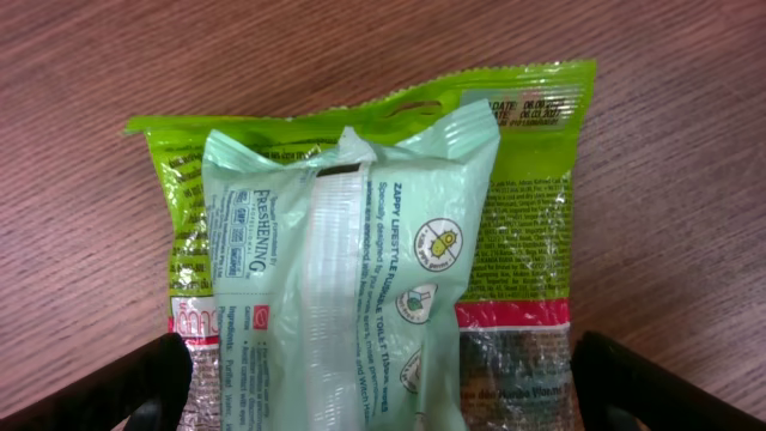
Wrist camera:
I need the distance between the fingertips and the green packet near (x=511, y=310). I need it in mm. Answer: 50
